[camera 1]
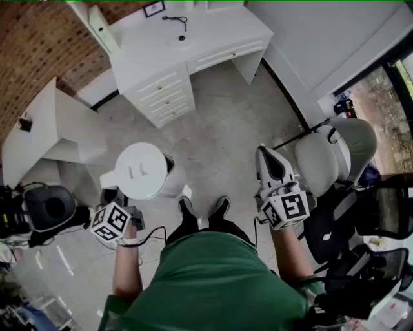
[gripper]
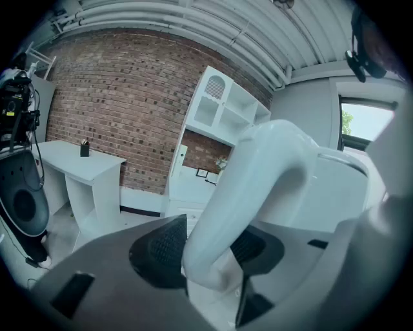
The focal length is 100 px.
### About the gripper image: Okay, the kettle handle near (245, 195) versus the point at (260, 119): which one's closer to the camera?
the kettle handle near (245, 195)

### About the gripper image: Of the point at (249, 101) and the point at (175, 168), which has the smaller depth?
the point at (175, 168)

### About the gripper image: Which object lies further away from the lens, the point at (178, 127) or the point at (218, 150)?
the point at (218, 150)

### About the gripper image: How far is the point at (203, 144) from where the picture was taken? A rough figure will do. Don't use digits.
one hundred twenty-seven centimetres

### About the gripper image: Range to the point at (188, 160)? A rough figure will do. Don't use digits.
one hundred twenty-six centimetres

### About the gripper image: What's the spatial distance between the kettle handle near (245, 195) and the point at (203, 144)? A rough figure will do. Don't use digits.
one hundred twenty-six centimetres

